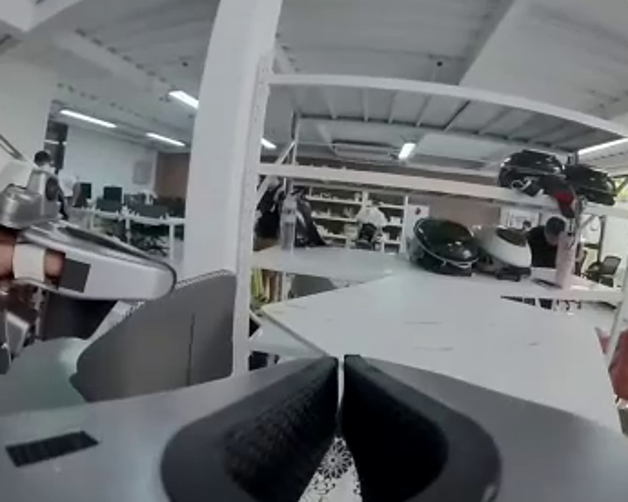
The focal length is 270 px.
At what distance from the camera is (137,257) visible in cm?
17.5

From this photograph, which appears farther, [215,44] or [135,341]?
[215,44]

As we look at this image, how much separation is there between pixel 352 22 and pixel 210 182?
190.9cm

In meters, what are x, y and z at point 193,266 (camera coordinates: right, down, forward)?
(-0.565, 0.078, 1.254)

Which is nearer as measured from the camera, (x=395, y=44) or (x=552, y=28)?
(x=552, y=28)

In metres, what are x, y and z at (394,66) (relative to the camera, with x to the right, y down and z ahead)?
(0.832, -1.976, 2.452)

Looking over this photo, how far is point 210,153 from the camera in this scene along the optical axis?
1.133 metres

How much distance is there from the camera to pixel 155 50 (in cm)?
243.2

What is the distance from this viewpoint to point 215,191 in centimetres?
116.1

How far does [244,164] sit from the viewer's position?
1180 mm

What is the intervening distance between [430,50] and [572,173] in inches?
73.36

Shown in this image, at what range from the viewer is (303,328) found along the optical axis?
0.556 meters

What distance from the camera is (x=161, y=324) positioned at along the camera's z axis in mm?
516

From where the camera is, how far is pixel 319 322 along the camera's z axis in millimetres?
588

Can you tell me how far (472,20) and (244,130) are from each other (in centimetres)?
198.9

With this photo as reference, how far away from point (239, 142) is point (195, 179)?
25.9cm

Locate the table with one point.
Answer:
(470, 328)

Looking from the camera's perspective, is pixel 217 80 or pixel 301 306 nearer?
pixel 301 306
